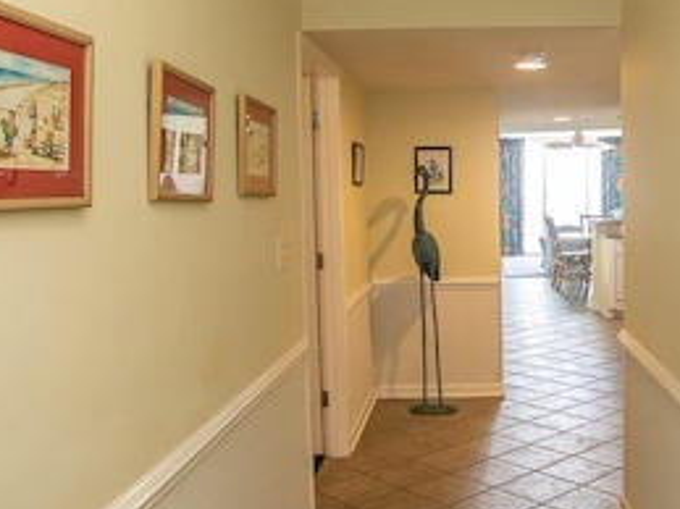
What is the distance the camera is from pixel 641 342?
2.70 meters

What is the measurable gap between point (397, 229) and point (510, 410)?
4.78 feet

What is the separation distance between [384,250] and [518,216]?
9352 mm

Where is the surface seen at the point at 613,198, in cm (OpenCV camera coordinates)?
(507, -105, 1305)

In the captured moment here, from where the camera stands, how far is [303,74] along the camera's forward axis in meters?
3.32

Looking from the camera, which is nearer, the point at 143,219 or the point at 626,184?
the point at 143,219

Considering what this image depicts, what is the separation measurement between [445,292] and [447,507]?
6.69 feet

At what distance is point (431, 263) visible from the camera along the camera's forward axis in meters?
4.76

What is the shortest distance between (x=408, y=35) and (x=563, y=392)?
3.03 meters

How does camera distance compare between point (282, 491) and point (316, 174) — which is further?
point (316, 174)

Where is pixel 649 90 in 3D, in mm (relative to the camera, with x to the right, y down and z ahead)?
(1085, -576, 2433)

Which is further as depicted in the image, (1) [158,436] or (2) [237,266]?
(2) [237,266]

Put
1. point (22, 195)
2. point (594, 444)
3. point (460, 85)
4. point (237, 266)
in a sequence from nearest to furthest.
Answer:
point (22, 195) < point (237, 266) < point (594, 444) < point (460, 85)

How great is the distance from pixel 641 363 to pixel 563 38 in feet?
4.93

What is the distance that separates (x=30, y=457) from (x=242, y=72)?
142 centimetres

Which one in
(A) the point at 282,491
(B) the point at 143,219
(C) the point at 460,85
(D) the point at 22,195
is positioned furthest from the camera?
(C) the point at 460,85

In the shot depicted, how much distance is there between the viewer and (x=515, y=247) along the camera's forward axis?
14.1 m

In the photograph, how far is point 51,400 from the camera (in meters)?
1.35

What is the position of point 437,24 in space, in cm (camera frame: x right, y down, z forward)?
(42, -96, 305)

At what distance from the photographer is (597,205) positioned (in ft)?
44.3

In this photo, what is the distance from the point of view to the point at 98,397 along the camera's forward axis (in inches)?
59.0

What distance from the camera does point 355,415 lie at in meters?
4.54

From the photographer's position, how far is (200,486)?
2.01 m
